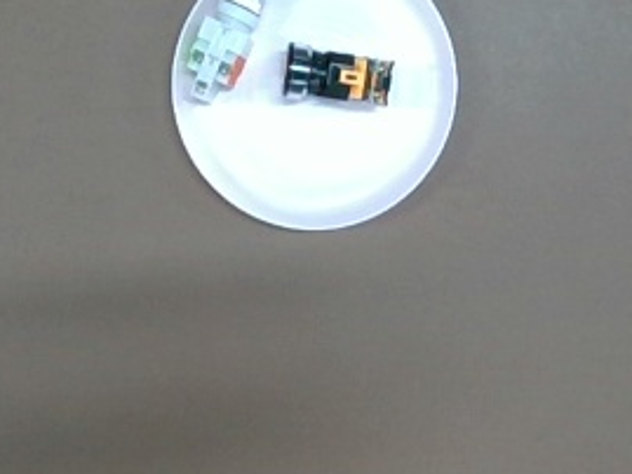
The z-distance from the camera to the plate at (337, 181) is 24.3 in.
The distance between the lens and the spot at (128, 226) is 24.7 in.
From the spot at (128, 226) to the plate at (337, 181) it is 5.8 in.
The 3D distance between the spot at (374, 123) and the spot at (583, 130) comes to 5.5 in.
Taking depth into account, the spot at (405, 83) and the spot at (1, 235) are 11.6 in apart.
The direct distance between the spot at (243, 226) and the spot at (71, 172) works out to 4.8 in.
